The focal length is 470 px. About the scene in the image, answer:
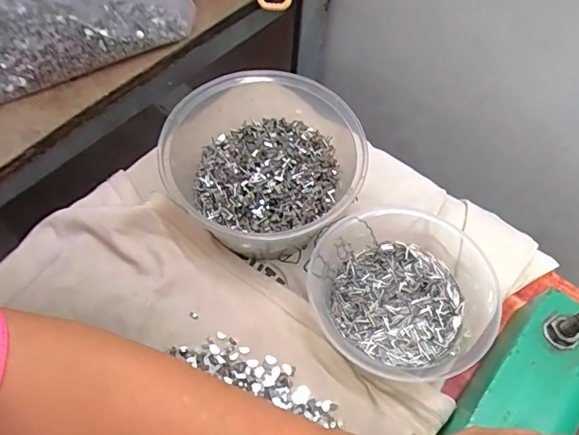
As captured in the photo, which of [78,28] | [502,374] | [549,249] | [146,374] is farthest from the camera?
[549,249]

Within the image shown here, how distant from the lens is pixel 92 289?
349 mm

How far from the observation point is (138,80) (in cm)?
42.9

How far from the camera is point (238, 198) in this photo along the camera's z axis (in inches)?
13.92

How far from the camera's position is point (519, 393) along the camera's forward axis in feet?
0.91

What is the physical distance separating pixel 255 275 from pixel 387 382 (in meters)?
0.12

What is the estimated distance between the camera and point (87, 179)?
18.59 inches

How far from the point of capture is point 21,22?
0.41 meters

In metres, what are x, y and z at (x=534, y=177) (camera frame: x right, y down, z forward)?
(0.287, -0.046, 0.550)

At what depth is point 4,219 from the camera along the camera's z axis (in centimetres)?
47.1

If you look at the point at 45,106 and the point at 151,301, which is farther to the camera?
the point at 45,106

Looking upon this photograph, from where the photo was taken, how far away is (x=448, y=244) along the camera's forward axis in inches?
14.11

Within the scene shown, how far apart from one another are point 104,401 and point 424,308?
0.694ft

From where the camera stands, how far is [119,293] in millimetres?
349

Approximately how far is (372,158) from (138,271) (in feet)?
0.75

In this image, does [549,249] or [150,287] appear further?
[549,249]

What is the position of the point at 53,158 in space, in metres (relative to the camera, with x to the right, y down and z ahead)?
(-0.210, -0.053, 0.419)

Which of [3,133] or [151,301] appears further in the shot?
[3,133]

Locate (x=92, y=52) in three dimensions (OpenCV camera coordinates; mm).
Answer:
(-175, -147, 419)

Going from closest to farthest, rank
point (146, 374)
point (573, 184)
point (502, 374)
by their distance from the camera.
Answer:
point (146, 374)
point (502, 374)
point (573, 184)

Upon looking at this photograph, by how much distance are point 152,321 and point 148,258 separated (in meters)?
0.05

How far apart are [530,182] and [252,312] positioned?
0.40 metres

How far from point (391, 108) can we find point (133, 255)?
45.0 centimetres
